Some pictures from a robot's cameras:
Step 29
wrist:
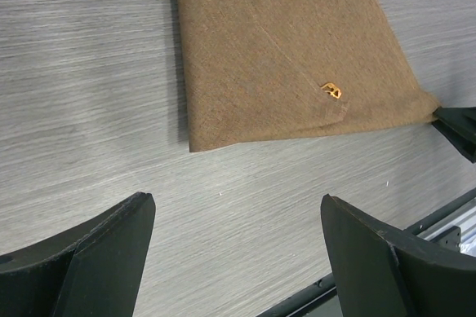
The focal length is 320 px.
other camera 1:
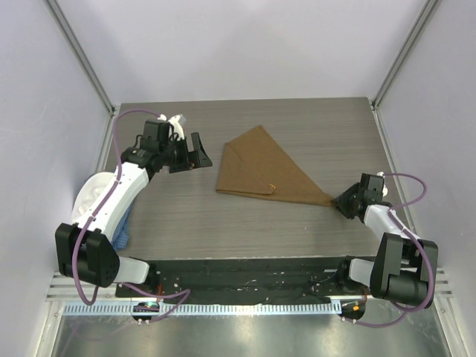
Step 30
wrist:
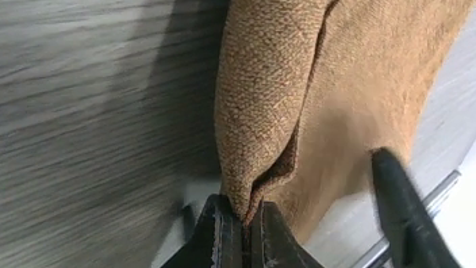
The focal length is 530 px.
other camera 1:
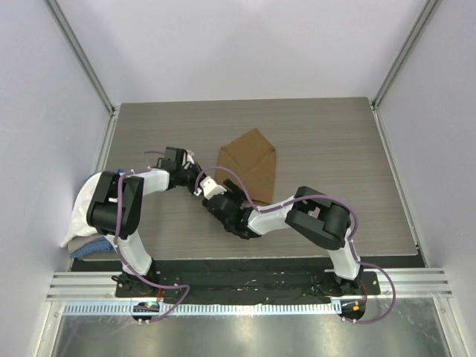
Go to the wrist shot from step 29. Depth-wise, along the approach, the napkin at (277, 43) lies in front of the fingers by 239 mm.
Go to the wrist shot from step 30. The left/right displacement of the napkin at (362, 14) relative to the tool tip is 41 mm to the right.
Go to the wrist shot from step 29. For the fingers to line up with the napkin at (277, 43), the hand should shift 41 mm to the right.
